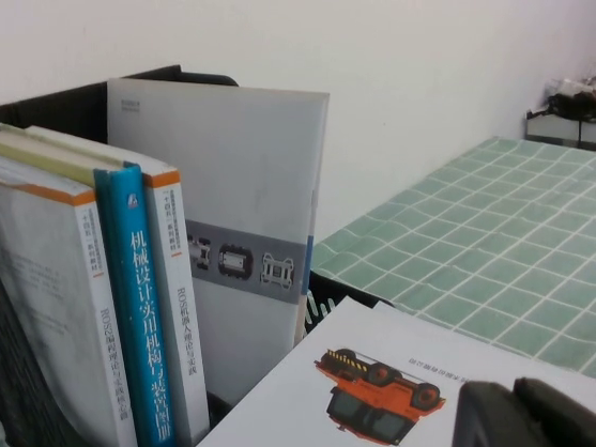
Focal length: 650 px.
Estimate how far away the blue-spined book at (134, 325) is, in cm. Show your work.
True span ~ 2.4 cm
Endpoints: (119, 328), (160, 322)
Span in pixels = sqrt((160 - 119)**2 + (328 - 322)**2) = 41 px
Distance = focal length * true span / span in pixels = 650 * 2.4 / 41 = 38.0 cm
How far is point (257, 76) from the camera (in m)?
0.69
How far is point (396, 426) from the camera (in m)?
0.40
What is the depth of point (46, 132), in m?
0.46
